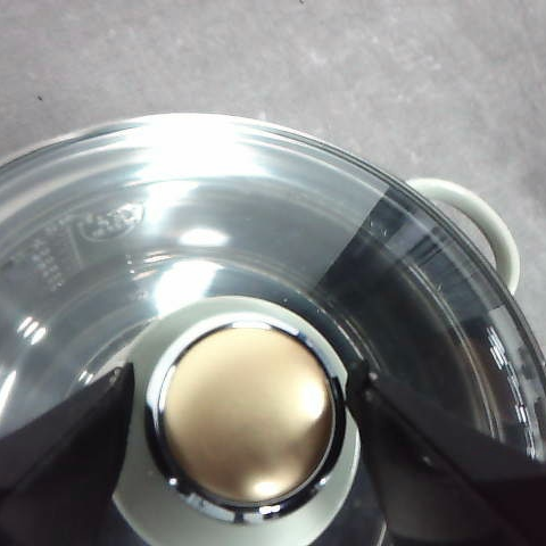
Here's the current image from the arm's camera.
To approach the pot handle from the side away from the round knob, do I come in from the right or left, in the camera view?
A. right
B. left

A

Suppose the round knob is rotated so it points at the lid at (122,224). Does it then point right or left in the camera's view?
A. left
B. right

A

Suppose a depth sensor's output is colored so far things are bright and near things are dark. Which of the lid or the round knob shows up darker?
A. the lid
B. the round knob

B

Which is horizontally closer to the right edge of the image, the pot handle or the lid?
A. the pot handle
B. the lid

A

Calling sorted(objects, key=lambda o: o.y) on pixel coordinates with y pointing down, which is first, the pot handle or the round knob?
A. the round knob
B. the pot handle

B

